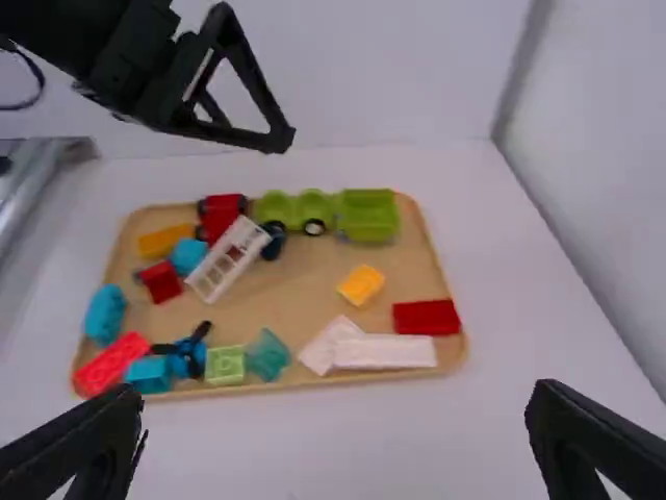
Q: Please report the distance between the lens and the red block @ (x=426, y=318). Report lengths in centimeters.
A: 40.9 centimeters.
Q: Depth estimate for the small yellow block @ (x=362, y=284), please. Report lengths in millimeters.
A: 439 millimeters.
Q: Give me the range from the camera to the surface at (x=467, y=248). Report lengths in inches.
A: 20.1 inches.
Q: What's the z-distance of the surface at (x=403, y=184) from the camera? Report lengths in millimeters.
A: 597 millimeters.
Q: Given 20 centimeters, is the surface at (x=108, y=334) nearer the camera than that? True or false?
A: False.
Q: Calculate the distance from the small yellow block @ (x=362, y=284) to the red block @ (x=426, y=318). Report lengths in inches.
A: 3.0 inches.
